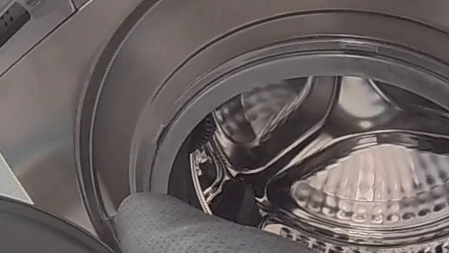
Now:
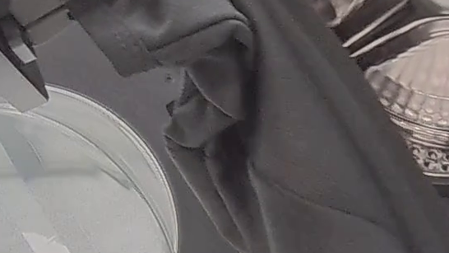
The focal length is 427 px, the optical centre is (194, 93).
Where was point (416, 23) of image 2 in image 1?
[335, 140]
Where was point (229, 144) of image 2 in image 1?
moved
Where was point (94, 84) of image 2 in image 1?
out of view
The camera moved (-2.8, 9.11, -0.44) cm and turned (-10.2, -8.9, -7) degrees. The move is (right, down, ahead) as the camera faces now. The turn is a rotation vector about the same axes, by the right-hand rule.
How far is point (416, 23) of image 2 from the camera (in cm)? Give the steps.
Same point in image 1: (335, 140)
Lens distortion: too large to triangulate
Depth ~ 56.0 cm
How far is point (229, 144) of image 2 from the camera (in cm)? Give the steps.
Same point in image 1: it moved, so can't triangulate
Depth ~ 16.9 cm
